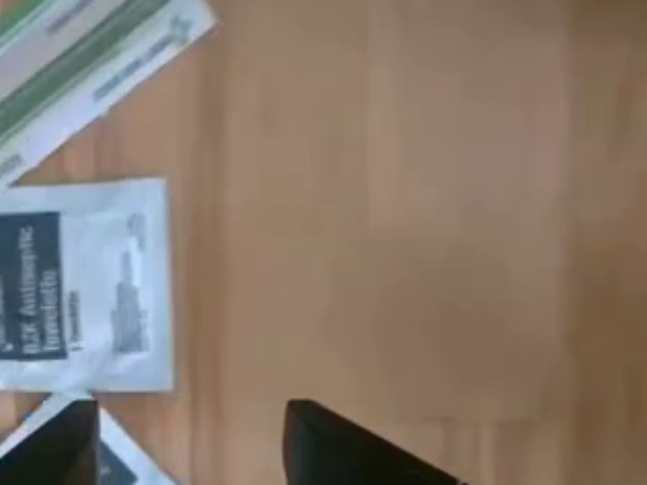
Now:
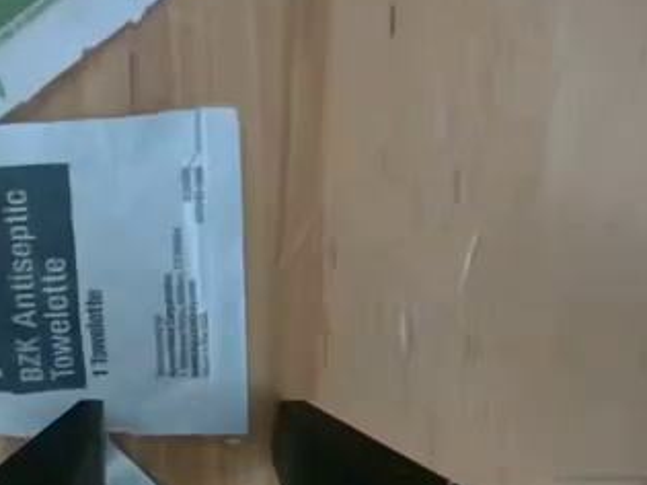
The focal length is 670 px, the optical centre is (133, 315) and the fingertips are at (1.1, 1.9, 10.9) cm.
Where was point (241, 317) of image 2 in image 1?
[168, 312]
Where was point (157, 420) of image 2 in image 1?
[114, 380]
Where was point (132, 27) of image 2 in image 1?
[98, 120]
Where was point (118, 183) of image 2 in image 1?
[90, 225]
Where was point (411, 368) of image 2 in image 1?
[280, 345]
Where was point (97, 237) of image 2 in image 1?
[76, 259]
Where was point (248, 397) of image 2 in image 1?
[174, 365]
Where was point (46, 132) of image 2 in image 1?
[47, 192]
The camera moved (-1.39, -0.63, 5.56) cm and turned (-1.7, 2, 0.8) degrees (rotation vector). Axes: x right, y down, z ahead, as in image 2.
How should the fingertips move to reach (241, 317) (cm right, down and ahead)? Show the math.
Match in image 1: (168, 312)
Lens distortion: small
Corrected for the turn = (168, 312) rotated by (1.7, -2, -0.8) degrees = (144, 292)
Disparity in x = 144 - 241 = -97 px
Pixels from centre = 144 - 133 = 11 px
Depth = (focal length * move right - pixels from centre * move ahead) / disparity = (670 * (-1.39) - 11 * 5.56) / (-97) = (-931.3 - 61.16) / (-97) = -992.46 / (-97) = 10.2 cm
Right of the camera = (x - centre x) * depth / focal length = (241 - 133) * 10.2 / 670 = 1.6 cm
Down from the camera = (y - centre y) * depth / focal length = (317 - 315) * 10.2 / 670 = 0.0 cm
From the fingertips = (right, down, depth) - fingertips = (1.6, 0.0, 10.2) - (1.1, 1.9, 10.9) = (0.5, -1.9, -0.7) cm
Is that point where the fingertips would close? no
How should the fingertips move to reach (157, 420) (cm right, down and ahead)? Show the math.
Match in image 1: (114, 380)
Lens distortion: small
Corrected for the turn = (114, 380) rotated by (1.7, -2, -0.8) degrees = (91, 360)
Disparity in x = 91 - 157 = -66 px
Pixels from centre = 91 - 133 = -42 px
Depth = (focal length * move right - pixels from centre * move ahead) / disparity = (670 * (-1.39) - (-42) * 5.56) / (-66) = (-931.3 - (-233.52)) / (-66) = -697.78 / (-66) = 10.6 cm
Right of the camera = (x - centre x) * depth / focal length = (157 - 133) * 10.6 / 670 = 0.4 cm
Down from the camera = (y - centre y) * depth / focal length = (420 - 315) * 10.6 / 670 = 1.7 cm
From the fingertips = (right, down, depth) - fingertips = (0.4, 1.7, 10.6) - (1.1, 1.9, 10.9) = (-0.7, -0.2, -0.3) cm
Is that point where the fingertips would close? yes
